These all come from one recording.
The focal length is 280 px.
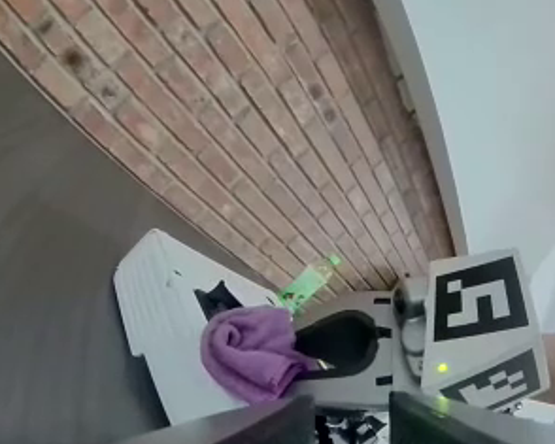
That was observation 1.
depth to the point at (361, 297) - 219 mm.
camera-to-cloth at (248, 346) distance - 189 mm.
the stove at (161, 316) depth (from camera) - 248 mm.
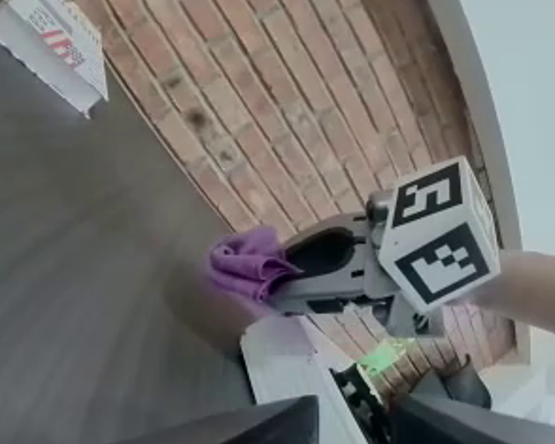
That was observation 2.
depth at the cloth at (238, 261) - 227 mm.
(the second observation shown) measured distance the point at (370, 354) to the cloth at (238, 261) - 574 mm.
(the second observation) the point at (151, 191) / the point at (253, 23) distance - 418 mm.
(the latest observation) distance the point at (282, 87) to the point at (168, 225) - 393 mm.
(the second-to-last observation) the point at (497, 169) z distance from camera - 864 mm.
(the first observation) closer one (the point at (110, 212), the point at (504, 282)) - The point at (504, 282).
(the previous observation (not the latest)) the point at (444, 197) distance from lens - 938 mm.
